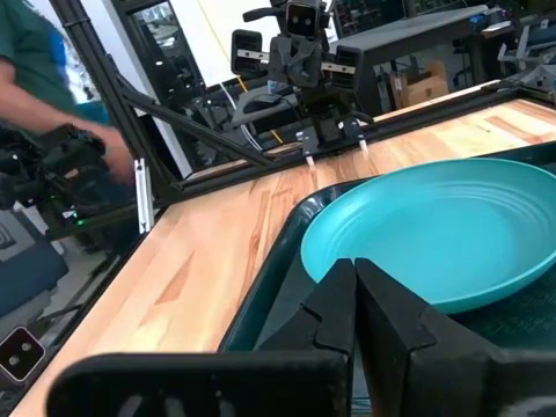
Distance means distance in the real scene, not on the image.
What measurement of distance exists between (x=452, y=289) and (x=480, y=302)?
50mm

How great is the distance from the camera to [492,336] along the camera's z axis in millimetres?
257

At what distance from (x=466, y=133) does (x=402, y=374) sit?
654 millimetres

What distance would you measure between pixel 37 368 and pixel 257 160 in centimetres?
48.1

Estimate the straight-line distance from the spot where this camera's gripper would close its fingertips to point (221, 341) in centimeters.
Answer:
27.1

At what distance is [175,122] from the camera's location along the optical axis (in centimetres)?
73.8

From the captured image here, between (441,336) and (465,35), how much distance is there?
4.096ft

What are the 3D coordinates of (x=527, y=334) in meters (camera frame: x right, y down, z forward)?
(0.177, 0.089, 0.248)

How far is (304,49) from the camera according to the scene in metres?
0.533

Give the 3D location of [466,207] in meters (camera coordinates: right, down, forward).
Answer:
(0.214, -0.001, 0.409)

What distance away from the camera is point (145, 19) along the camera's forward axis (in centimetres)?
351.0

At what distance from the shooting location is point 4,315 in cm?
181.7

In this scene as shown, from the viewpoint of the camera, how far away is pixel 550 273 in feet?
0.952

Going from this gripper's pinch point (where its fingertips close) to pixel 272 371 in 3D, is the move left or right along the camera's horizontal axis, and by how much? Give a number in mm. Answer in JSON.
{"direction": "left", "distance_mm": 22}

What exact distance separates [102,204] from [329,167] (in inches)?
22.41

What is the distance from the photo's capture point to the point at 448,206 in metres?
0.427

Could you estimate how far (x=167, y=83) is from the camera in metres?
3.704

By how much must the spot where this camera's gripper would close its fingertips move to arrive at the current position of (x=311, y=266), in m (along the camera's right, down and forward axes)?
(0.011, 0.037, 0.253)

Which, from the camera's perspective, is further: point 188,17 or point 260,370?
point 188,17

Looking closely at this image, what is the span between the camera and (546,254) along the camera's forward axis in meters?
0.282

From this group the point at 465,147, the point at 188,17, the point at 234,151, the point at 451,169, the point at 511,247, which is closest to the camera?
the point at 511,247

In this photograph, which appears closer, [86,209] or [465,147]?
[465,147]

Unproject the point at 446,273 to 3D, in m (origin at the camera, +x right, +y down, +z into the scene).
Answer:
(0.152, 0.059, 0.324)

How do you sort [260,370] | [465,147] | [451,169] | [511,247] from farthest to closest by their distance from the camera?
[465,147]
[451,169]
[511,247]
[260,370]

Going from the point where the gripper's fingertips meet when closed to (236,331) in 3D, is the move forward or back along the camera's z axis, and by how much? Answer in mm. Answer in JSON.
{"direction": "forward", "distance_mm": 243}

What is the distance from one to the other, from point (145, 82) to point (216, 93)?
70.9cm
